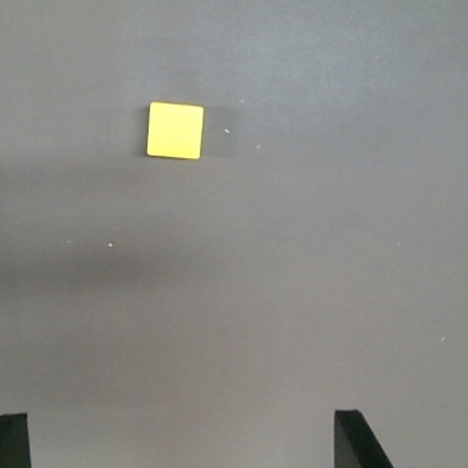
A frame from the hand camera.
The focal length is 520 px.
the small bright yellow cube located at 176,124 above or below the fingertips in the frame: Above.
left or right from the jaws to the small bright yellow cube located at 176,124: Left.
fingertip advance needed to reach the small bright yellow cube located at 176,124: 13 inches.
